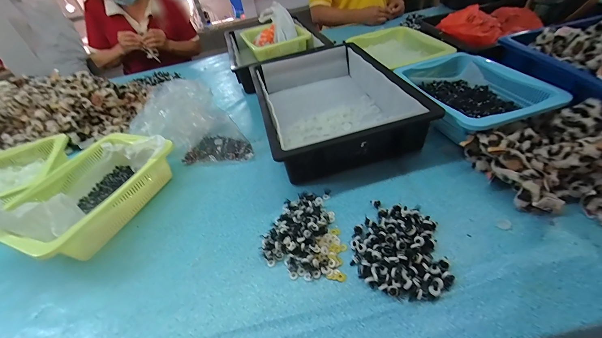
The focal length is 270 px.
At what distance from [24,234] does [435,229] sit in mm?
629

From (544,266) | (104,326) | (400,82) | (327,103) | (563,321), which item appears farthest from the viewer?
(327,103)

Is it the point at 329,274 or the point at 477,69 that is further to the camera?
the point at 477,69

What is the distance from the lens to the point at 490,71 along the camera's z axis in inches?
23.51

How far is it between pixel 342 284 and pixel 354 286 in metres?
0.016

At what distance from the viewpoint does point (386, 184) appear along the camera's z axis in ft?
1.604

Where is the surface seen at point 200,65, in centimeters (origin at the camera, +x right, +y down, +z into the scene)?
(-40.3, -41.6, 109.3)

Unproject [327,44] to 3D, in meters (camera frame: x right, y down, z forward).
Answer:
(0.080, -0.371, 0.809)

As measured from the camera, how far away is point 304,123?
25.50 inches

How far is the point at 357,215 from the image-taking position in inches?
17.65

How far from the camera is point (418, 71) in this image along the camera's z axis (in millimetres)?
650

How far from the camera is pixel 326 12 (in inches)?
44.66

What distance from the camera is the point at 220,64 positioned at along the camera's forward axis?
107.7 centimetres

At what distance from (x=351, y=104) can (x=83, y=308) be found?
2.100 feet

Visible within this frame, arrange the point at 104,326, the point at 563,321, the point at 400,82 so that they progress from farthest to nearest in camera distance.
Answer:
the point at 400,82, the point at 104,326, the point at 563,321

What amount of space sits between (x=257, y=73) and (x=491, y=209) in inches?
24.73

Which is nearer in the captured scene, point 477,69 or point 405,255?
point 405,255

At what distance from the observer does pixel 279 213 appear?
474 millimetres

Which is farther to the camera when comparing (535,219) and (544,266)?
(535,219)

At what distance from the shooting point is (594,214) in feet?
1.234

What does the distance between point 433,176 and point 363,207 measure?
14.4 cm

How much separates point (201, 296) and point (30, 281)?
313 millimetres

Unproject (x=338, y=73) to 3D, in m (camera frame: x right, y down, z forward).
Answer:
(0.113, -0.285, 0.811)
